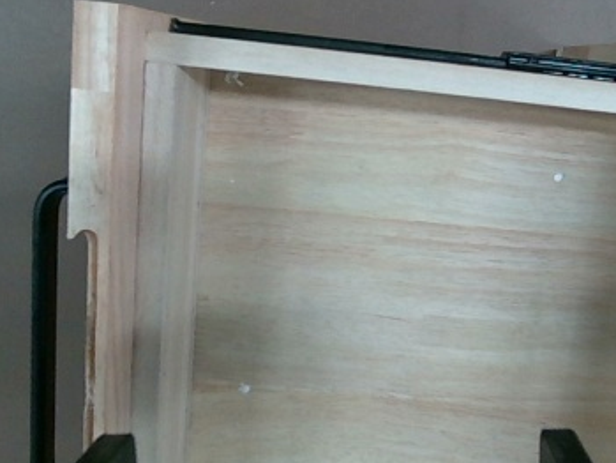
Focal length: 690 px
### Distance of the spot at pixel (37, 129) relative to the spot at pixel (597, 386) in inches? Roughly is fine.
19 inches

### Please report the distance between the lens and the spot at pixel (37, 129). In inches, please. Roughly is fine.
It's 23 inches away.

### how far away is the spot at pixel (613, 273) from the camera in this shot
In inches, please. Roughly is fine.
Somewhere near 15 inches.

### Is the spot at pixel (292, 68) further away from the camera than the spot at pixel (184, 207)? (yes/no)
no

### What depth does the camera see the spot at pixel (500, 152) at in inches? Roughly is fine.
Looks like 14 inches.

